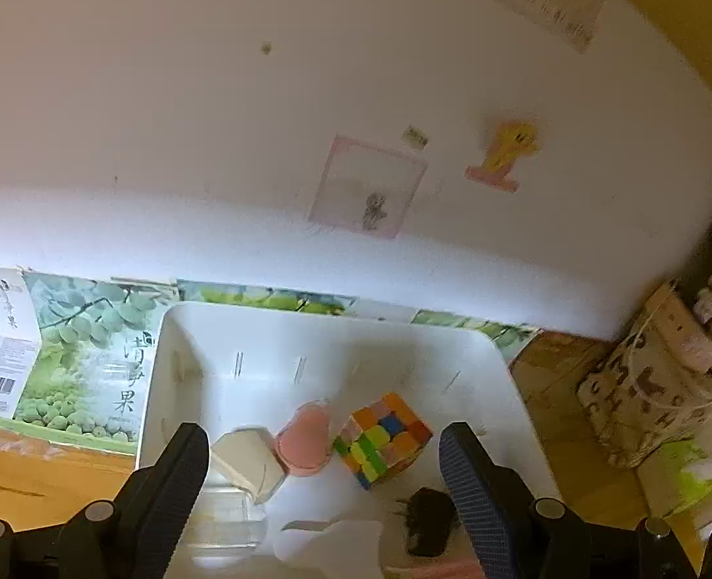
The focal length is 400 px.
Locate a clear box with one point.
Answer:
(222, 534)

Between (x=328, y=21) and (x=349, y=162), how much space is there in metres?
0.100

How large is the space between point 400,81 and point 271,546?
342mm

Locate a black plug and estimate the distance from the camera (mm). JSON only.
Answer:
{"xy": [427, 522], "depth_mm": 284}

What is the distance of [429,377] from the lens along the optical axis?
420 mm

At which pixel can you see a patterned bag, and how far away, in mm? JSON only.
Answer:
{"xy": [646, 385], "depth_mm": 388}

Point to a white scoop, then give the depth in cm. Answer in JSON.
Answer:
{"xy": [339, 548], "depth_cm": 25.3}

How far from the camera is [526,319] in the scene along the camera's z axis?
0.404 meters

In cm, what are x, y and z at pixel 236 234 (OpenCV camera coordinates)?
(-8.9, -4.3, 29.0)

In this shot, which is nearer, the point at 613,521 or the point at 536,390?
the point at 613,521

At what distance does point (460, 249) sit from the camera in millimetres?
333

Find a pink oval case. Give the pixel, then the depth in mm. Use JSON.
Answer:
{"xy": [303, 444], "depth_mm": 315}

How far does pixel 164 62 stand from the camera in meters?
0.202

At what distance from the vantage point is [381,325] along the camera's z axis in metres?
0.359

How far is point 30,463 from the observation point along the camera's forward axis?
0.735ft

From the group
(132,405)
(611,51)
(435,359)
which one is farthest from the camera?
(435,359)

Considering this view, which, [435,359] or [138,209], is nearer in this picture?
[138,209]

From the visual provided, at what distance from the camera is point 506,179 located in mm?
296

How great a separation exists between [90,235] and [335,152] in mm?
197

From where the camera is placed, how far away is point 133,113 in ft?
0.710

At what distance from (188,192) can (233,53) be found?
10.4cm

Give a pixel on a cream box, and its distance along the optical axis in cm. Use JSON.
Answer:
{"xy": [248, 463], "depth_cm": 27.8}

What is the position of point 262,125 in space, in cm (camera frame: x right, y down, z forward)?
(-5.9, -10.8, 24.3)
